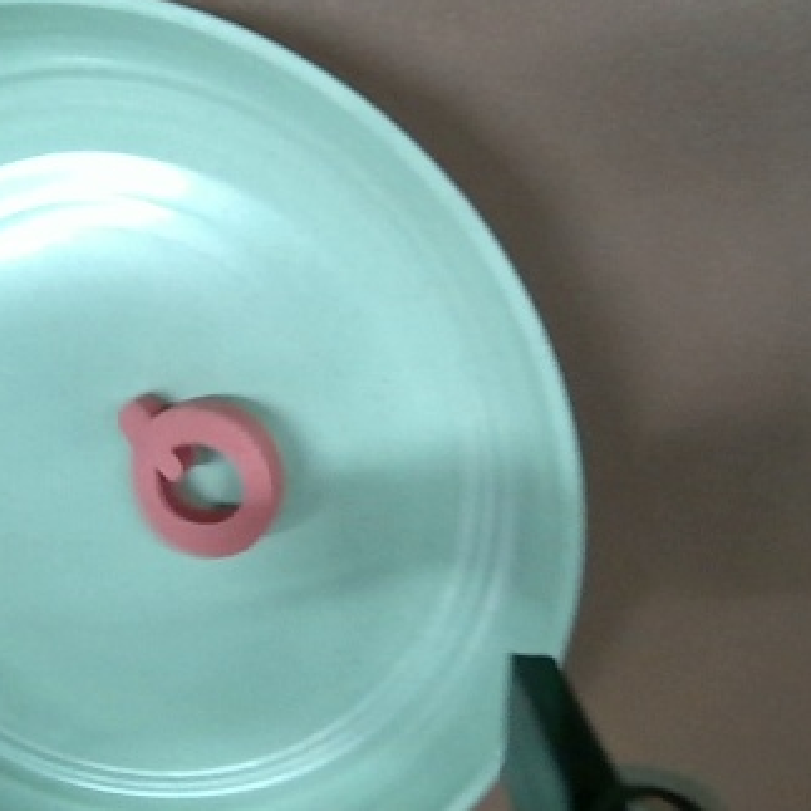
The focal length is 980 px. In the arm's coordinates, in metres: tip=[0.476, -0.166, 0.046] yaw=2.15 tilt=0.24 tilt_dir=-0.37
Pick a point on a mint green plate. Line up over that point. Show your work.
Mint green plate: at (11, 212)
Spot straight below the gripper: (301, 580)
Offset right in the picture ≈ -0.059 m
Offset up in the picture ≈ 0.079 m
Picture right, in the arm's axes = (cos(yaw), sin(yaw)) = (cos(2.15), sin(2.15)) = (-0.547, 0.837)
Picture up, in the arm's axes = (-sin(yaw), cos(yaw)) = (-0.837, -0.547)
Move = offset right · picture right + offset up · picture up = -0.059 · (-0.547, 0.837) + 0.079 · (-0.837, -0.547) = (-0.034, -0.093) m
Goal = tip + move = (0.476, -0.166) + (-0.034, -0.093) = (0.442, -0.259) m
Distance to move = √((-0.034)² + (-0.093)²) = 0.099 m
Already lined up (within 0.02 m)? 0.099 ≥ 0.02, so no
